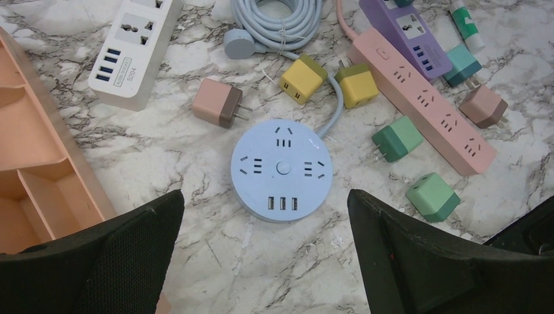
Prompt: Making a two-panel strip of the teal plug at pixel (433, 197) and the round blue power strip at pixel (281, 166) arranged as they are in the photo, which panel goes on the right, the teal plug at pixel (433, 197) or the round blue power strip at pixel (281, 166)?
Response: The teal plug.

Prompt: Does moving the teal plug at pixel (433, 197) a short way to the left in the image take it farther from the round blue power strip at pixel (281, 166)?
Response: No.

